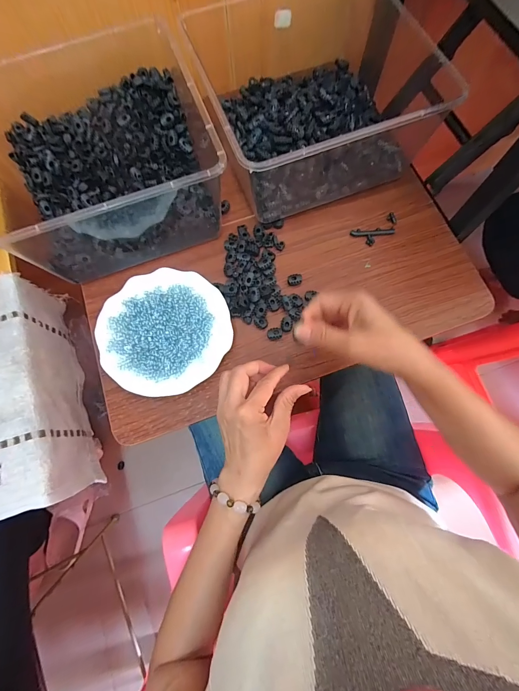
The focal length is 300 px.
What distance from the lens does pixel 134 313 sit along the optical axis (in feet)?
1.406

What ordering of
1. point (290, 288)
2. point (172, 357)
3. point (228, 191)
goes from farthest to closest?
1. point (228, 191)
2. point (290, 288)
3. point (172, 357)

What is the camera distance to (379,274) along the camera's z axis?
461mm

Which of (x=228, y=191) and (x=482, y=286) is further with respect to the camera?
(x=228, y=191)

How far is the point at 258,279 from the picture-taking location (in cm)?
45.4

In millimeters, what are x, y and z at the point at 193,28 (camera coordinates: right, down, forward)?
(-102, -492, 467)

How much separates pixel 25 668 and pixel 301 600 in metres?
0.545

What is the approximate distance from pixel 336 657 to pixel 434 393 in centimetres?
22.8

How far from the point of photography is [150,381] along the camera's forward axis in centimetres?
40.9

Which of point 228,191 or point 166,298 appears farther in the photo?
point 228,191

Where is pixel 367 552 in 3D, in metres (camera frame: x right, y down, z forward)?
(0.085, 0.164, 0.239)

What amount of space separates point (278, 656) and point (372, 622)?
68 mm

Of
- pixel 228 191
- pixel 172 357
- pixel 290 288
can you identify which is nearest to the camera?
pixel 172 357

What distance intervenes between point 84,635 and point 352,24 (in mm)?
1383

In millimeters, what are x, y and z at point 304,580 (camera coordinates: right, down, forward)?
(36, 189, 242)

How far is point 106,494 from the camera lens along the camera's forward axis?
83.5 centimetres

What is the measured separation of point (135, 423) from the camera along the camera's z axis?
1.364ft

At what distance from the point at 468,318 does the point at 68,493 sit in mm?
642

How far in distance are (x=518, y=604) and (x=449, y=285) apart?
382mm

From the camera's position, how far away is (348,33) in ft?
1.652

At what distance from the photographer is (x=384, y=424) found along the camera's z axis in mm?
518

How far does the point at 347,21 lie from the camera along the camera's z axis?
491 mm

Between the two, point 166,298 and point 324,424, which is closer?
point 166,298
